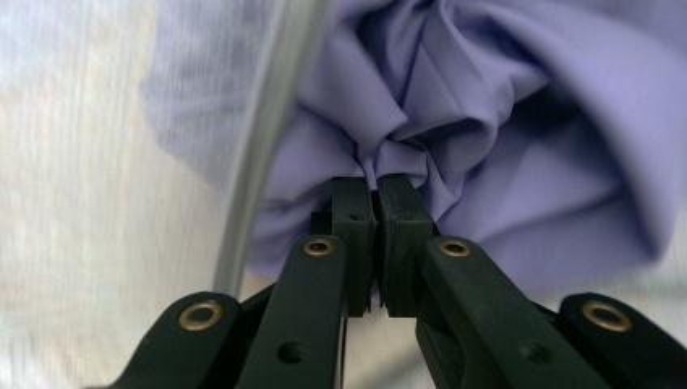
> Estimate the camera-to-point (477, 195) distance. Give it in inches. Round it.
Looks like 4 in.
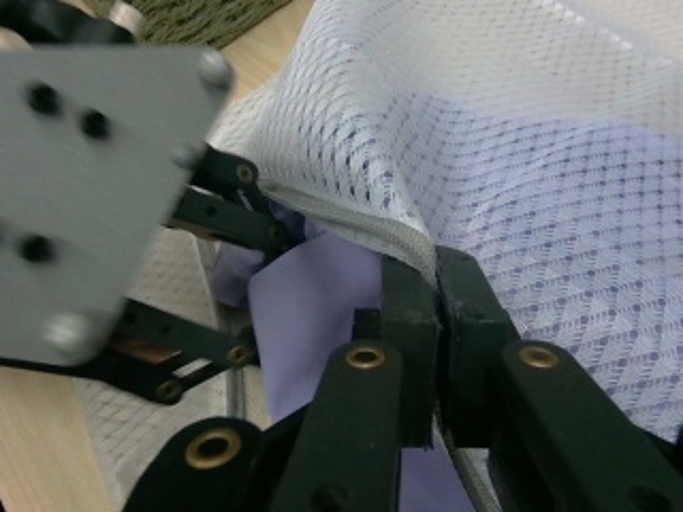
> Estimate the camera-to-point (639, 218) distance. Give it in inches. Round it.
Looks like 7 in.
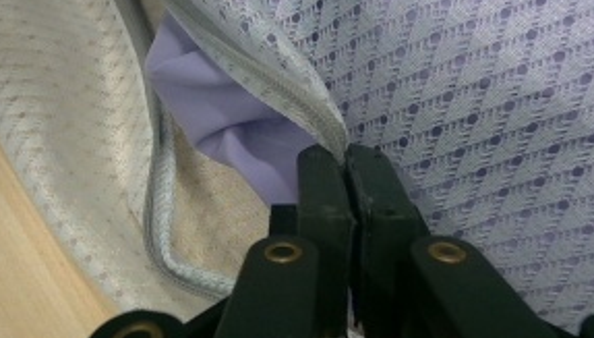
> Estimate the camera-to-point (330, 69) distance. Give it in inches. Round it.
Looks like 6 in.
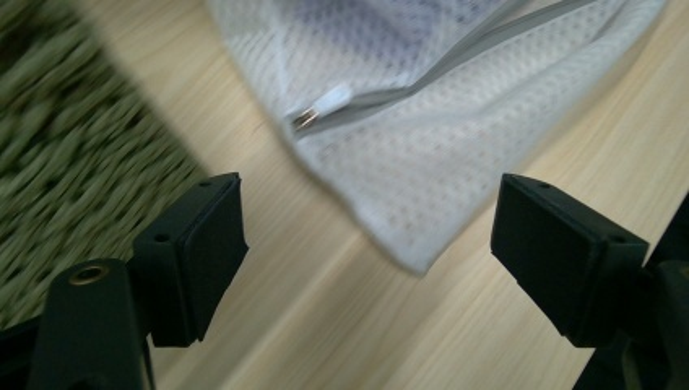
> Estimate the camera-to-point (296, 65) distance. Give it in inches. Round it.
Looks like 7 in.
